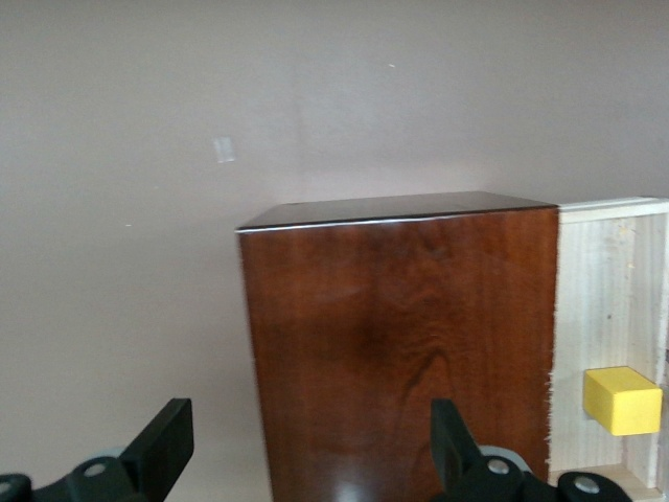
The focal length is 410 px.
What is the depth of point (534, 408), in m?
0.35
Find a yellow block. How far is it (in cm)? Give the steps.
Location: (621, 400)
Opposite edges: (623, 367), (623, 434)
Size in the image = 434 − 367 = 67 px
True size ≈ 6.8 cm
Depth = focal length × true size / size in the image = 410 × 6.8 / 67 = 41.6 cm
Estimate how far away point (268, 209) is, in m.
0.52
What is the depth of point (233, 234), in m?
0.53
